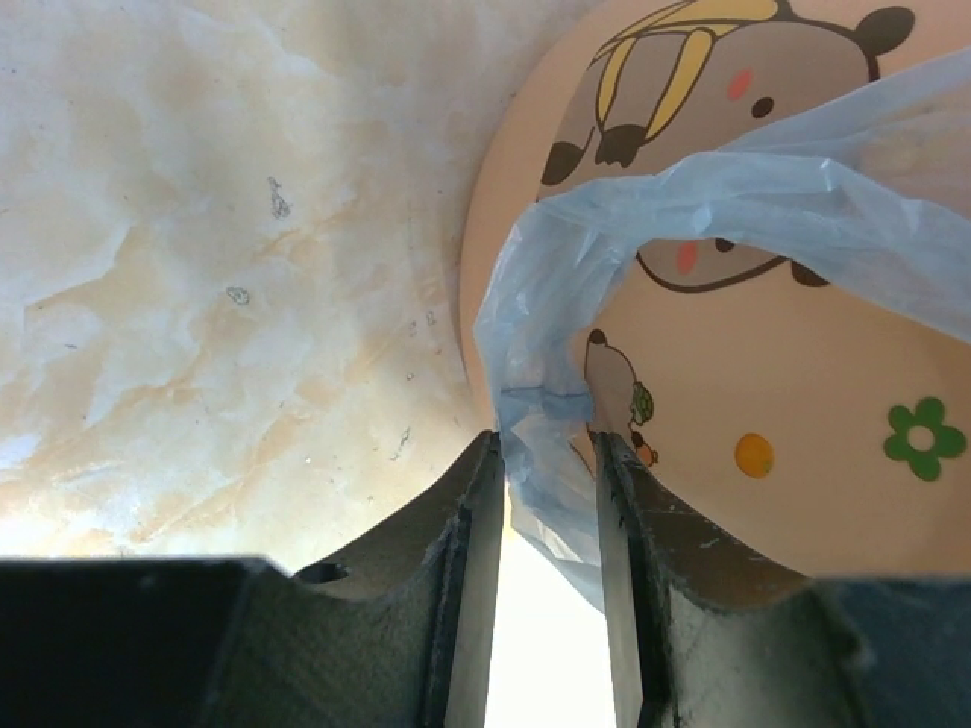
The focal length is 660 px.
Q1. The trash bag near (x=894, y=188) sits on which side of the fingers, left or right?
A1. right

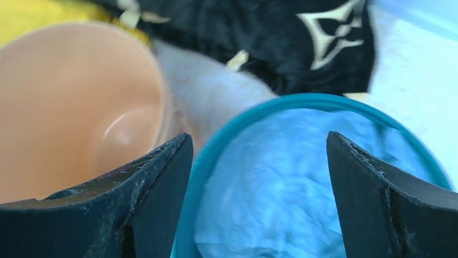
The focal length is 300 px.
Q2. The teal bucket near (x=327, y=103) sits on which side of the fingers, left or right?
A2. right

